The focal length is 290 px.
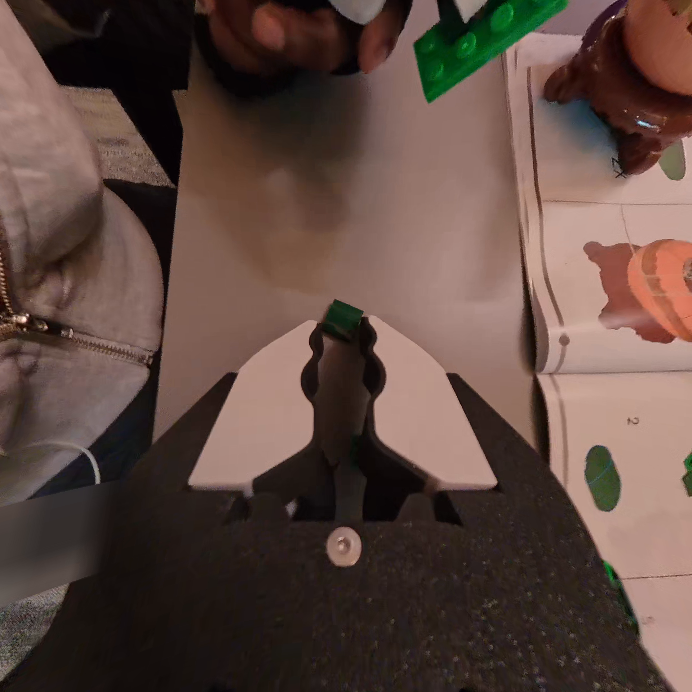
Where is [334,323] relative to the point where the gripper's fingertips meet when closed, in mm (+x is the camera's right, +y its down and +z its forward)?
(-4, -1, 0)

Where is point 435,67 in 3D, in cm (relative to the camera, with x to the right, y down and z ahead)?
(2.4, -7.4, 7.7)

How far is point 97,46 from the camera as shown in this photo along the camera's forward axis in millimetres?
214

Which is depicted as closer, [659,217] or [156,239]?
[659,217]

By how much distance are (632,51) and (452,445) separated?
0.651 feet

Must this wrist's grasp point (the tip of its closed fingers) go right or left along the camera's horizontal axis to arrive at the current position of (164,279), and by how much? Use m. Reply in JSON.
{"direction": "left", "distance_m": 0.159}

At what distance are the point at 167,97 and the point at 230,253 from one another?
0.887 ft

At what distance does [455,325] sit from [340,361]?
6.2 centimetres

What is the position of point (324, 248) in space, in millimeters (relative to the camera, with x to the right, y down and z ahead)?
(-11, -51, 152)

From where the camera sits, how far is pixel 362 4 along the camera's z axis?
0.341ft

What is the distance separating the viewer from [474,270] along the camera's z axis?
0.154 metres

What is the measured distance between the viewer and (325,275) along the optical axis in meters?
0.151

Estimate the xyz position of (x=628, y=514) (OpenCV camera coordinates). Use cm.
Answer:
(13.8, 8.2, 14.1)

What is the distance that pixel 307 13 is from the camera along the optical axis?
4.31 inches

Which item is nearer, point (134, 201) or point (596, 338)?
point (596, 338)

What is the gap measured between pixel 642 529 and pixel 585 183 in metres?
0.181

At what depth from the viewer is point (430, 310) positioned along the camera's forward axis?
151 millimetres

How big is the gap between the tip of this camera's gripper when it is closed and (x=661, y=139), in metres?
0.186

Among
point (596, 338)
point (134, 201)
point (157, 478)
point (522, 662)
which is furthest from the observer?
point (134, 201)

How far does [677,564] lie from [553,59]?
276 millimetres

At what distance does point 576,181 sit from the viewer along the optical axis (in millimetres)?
161

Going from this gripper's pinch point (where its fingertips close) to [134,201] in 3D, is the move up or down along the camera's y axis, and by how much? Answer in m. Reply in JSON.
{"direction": "up", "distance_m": 0.130}

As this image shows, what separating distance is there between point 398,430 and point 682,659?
0.199 meters

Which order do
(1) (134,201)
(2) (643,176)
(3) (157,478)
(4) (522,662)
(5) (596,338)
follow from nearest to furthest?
(4) (522,662)
(3) (157,478)
(5) (596,338)
(2) (643,176)
(1) (134,201)

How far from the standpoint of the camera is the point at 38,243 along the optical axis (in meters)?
0.133

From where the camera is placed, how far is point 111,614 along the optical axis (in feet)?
0.140

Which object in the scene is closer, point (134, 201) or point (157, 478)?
point (157, 478)
